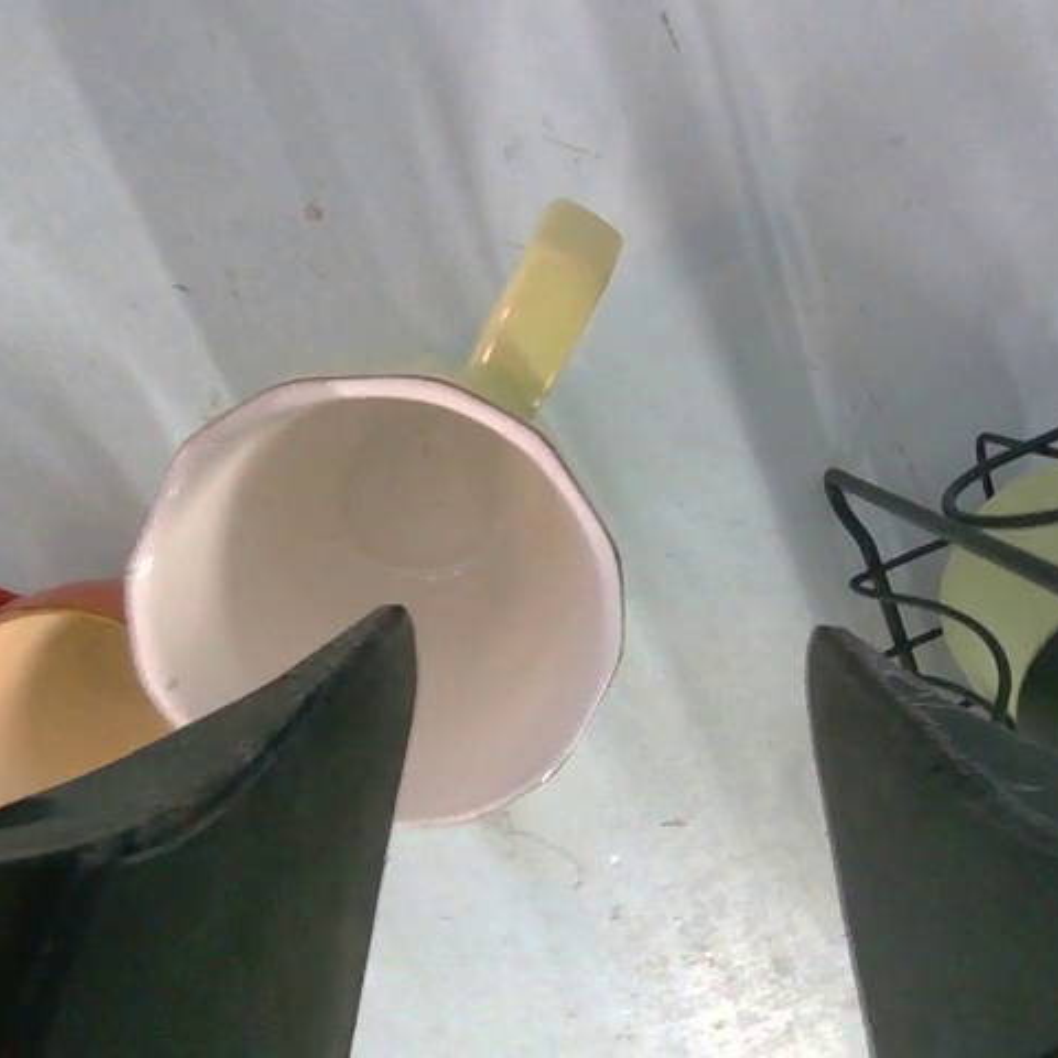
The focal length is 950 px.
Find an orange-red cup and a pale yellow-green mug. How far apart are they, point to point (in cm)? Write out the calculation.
Orange-red cup: pixel (38, 710), depth: about 24.3 cm
Pale yellow-green mug: pixel (375, 490), depth: about 26.6 cm
Offset across the image: about 10.0 cm
Depth offset = 26.6 - 24.3 = 2.3 cm
Distance = sqrt(offset across the image^2 + depth offset^2) = sqrt(10.0^2 + 2.3^2) = 10.3 cm
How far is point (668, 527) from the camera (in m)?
0.28
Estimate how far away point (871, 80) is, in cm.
25.5
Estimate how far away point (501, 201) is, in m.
0.25
